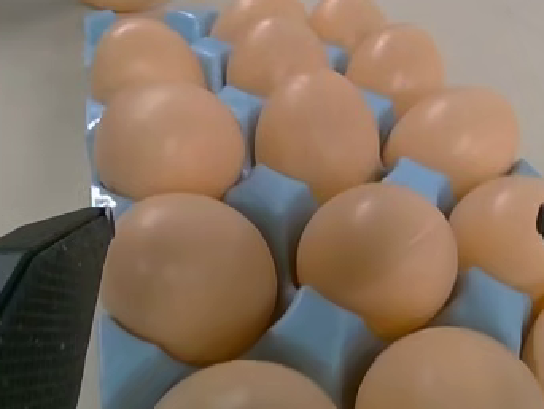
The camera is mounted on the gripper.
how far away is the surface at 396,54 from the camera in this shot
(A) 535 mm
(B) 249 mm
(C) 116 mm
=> B
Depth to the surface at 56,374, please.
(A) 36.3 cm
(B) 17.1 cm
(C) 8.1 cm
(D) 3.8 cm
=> C
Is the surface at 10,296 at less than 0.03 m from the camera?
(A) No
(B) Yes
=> A
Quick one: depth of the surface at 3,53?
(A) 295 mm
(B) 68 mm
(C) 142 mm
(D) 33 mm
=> A
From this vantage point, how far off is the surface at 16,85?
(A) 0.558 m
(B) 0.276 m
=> B
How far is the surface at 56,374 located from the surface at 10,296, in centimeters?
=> 1.6 cm
